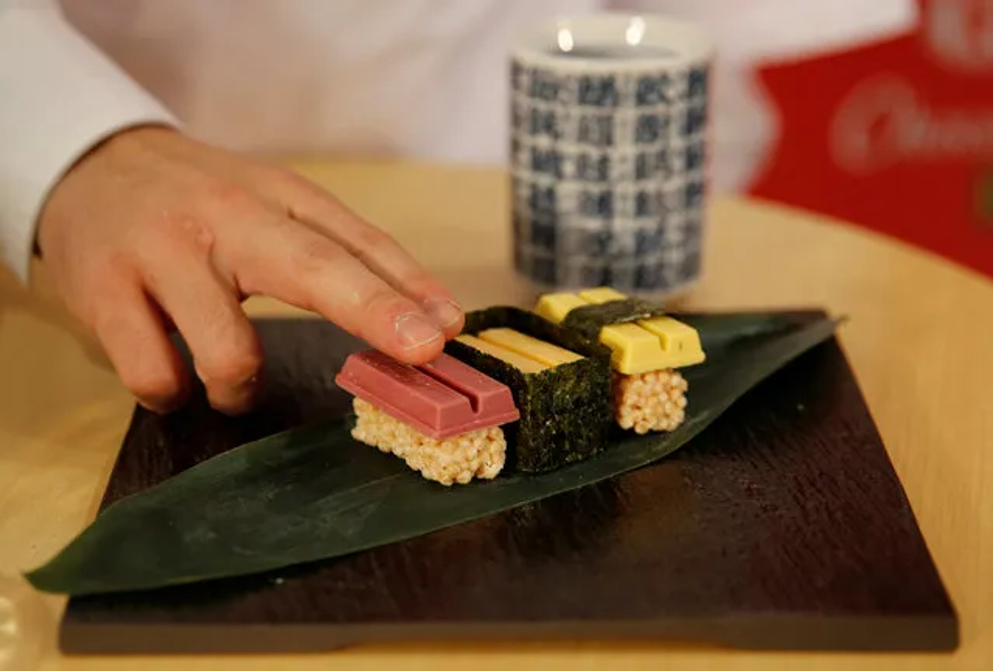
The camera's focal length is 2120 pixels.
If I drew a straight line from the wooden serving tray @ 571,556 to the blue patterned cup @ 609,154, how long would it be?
21.8 centimeters
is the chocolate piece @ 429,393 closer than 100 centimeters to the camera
yep
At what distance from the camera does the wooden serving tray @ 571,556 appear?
57.4 centimeters
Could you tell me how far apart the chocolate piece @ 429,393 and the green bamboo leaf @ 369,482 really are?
3.3 centimeters
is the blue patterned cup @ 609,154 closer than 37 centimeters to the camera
nope
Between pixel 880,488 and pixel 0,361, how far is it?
30.9 centimeters
